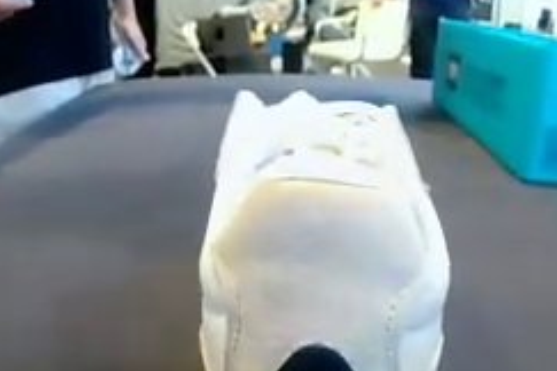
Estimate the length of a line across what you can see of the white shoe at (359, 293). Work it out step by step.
Actual size: about 6.3 cm
Endpoints: (203, 284), (444, 298)
Size in pixels = sqrt((444 - 203)^2 + (298 - 284)^2) = 241 px
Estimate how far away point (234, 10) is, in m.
2.51
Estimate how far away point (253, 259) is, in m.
0.11
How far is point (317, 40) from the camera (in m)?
3.35
